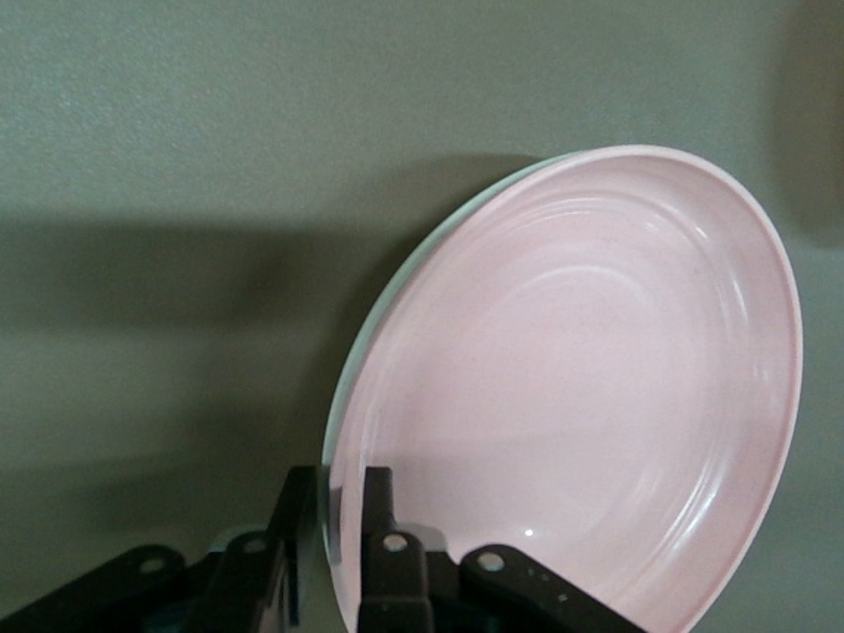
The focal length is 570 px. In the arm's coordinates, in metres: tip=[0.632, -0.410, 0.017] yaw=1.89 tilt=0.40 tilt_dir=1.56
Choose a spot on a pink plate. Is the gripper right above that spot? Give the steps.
Pink plate: at (573, 374)
Where the gripper would land: (340, 501)
Gap right in the picture ≈ 0.094 m
Gap up in the picture ≈ 0.019 m
Picture right, in the arm's axes = (cos(yaw), sin(yaw)) = (cos(1.89), sin(1.89)) = (-0.314, 0.949)
Picture up, in the arm's axes = (-sin(yaw), cos(yaw)) = (-0.949, -0.314)
Move = gap right · picture right + gap up · picture up = 0.094 · (-0.314, 0.949) + 0.019 · (-0.949, -0.314) = (-0.048, 0.083) m
Target = tip + move = (0.632, -0.410) + (-0.048, 0.083) = (0.584, -0.327) m
Length of the move = √((-0.048)² + 0.083²) = 0.096 m
Lined up (within 0.02 m)? 0.096 ≥ 0.02, so no
